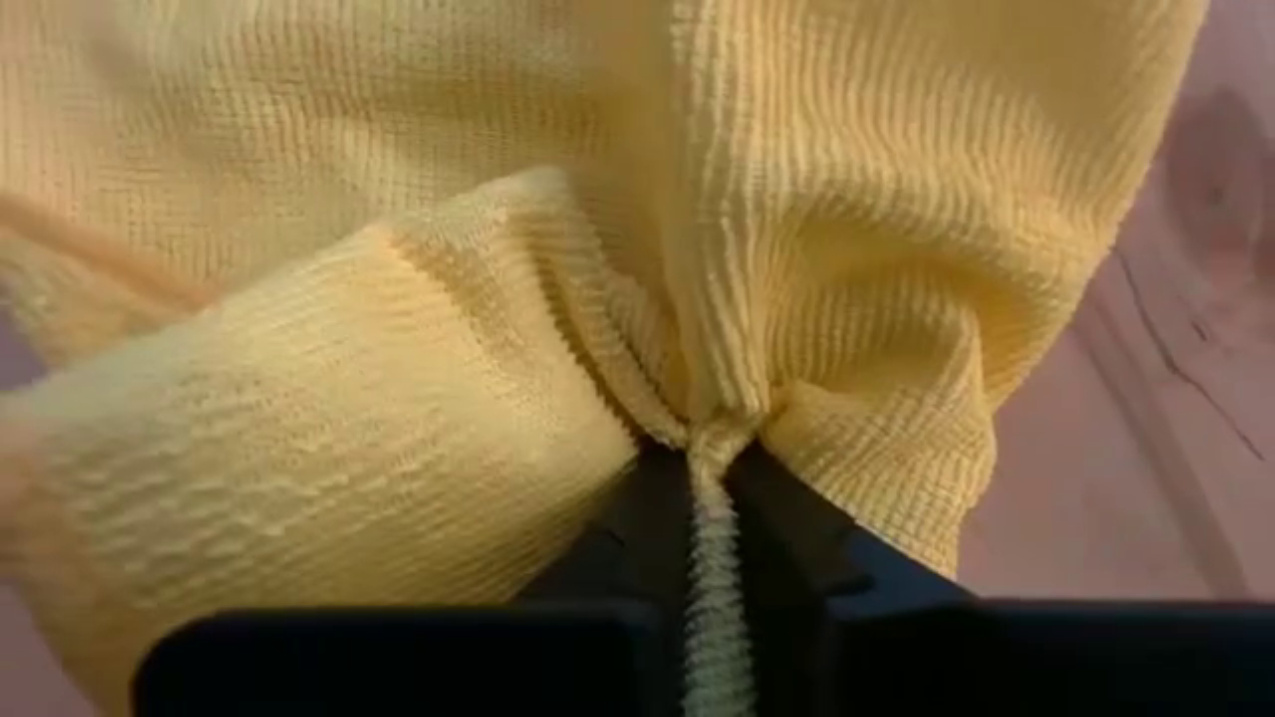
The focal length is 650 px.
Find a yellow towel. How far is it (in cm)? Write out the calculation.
Position in the image: (431, 241)
Endpoints: (44, 356), (1038, 356)
Size in the image = 1038 - 44 = 994 px
Real size ~ 14.0 cm
Depth = focal length * real size / size in the image = 650 * 14.0 / 994 = 9.2 cm
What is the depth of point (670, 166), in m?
0.09
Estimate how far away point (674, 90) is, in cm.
8.0
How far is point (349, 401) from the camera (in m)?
0.08
